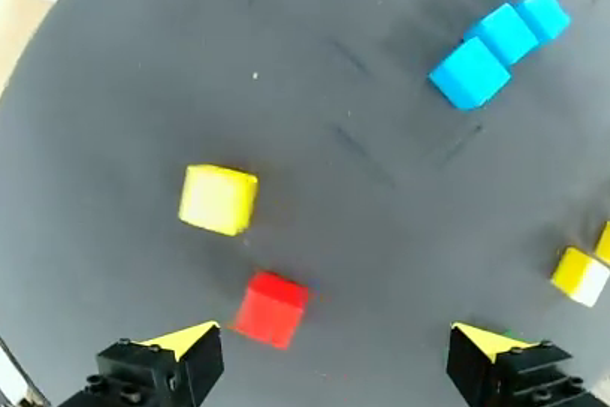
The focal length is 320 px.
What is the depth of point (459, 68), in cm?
14.4
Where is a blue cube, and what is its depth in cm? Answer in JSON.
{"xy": [471, 75], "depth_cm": 14.5}
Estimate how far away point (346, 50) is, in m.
0.171
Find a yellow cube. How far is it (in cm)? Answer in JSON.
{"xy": [219, 195], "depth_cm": 15.6}
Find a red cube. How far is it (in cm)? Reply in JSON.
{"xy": [275, 303], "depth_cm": 16.7}
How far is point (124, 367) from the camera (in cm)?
6.1
